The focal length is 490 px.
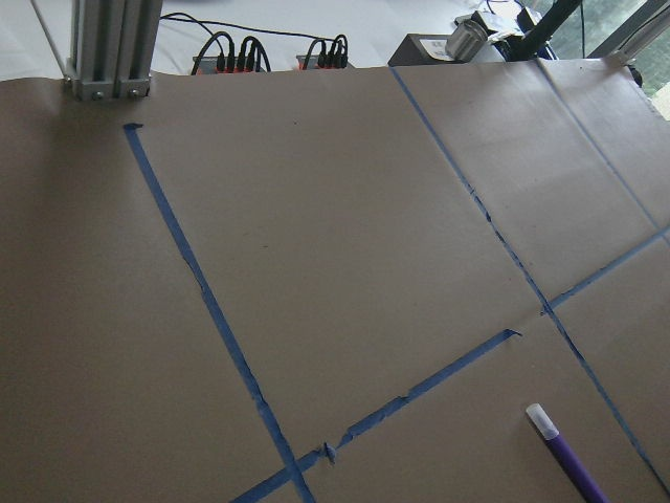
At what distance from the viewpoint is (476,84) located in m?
0.80

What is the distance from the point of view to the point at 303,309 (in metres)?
0.45

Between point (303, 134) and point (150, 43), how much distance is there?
0.19m

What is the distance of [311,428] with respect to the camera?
0.40m

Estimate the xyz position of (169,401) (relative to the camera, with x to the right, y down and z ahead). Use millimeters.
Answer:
(-124, 110, 363)

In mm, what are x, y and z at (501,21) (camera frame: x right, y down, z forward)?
(406, -568, 1186)

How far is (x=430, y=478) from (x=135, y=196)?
1.184 ft

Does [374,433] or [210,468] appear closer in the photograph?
[210,468]

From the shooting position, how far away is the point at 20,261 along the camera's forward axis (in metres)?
0.36

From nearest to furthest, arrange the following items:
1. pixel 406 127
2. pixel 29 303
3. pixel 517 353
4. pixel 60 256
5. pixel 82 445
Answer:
1. pixel 82 445
2. pixel 29 303
3. pixel 60 256
4. pixel 517 353
5. pixel 406 127

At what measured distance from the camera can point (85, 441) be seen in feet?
1.07

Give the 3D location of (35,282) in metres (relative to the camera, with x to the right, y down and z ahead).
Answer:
(-0.222, 0.021, 0.359)

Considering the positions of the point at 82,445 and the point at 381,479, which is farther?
the point at 381,479

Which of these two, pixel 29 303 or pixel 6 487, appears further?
pixel 29 303

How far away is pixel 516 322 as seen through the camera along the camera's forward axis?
577mm

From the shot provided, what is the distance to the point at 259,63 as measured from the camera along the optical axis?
2.087ft

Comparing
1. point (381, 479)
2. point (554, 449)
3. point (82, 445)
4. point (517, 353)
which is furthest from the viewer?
point (517, 353)

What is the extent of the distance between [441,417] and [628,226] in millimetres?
557

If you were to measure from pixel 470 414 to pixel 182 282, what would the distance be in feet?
1.00

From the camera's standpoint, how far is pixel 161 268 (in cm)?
40.9

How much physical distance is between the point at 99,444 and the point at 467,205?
494 mm

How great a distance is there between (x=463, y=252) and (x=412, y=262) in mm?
84

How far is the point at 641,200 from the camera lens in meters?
0.88
